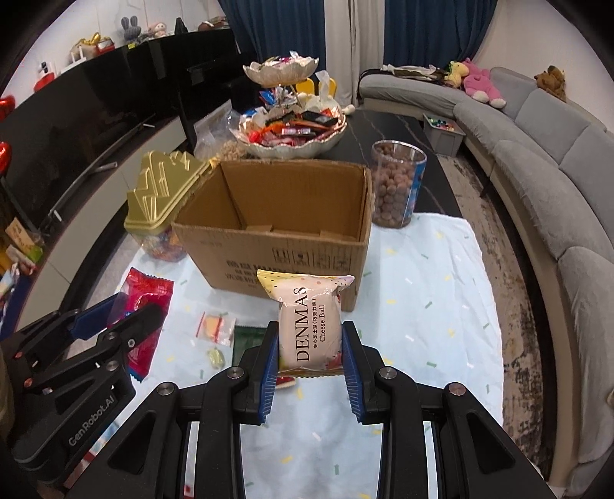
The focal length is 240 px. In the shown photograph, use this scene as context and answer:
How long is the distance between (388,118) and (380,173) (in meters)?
0.674

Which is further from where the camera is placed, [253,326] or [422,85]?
[422,85]

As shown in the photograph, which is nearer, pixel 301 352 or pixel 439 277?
pixel 301 352

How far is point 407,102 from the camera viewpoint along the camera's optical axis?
135.6cm

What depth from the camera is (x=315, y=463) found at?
210 mm

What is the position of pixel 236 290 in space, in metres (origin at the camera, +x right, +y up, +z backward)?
(-0.115, -0.041, -0.353)

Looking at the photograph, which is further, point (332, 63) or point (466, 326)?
point (332, 63)

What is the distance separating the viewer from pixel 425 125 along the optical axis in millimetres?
1366

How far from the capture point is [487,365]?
25.5cm

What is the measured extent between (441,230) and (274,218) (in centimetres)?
31.8

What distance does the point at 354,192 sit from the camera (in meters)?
0.332

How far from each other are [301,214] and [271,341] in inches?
12.26

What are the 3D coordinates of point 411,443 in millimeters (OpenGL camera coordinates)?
(27, -48, -46)

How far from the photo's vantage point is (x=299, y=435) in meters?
0.235

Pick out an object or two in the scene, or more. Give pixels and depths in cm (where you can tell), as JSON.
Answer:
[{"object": "yellow wrapped candy", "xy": [216, 357], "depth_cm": 29.4}, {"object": "table", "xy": [430, 307], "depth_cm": 32.5}, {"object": "dark green bar", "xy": [248, 340], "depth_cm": 30.9}, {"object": "small clear bag", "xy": [217, 326]}]

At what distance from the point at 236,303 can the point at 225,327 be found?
44 millimetres

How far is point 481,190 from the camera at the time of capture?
112.3 cm

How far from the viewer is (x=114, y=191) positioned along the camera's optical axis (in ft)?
3.016
